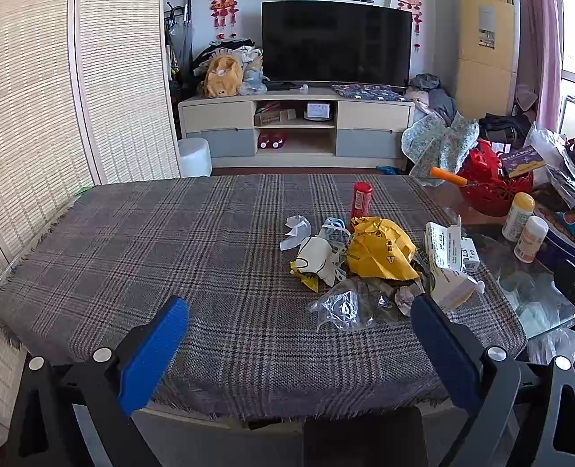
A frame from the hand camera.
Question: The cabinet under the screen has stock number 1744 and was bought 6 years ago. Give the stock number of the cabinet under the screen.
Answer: Stock number 1744

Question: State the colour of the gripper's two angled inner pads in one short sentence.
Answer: The inner pads are blue.

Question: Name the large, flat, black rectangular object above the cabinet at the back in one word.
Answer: Television

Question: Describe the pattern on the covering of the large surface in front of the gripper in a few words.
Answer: Fine dark woven stripes

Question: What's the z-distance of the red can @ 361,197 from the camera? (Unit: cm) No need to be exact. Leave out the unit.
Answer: 44

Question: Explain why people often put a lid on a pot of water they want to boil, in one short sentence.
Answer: A lid traps heat so the water boils sooner.

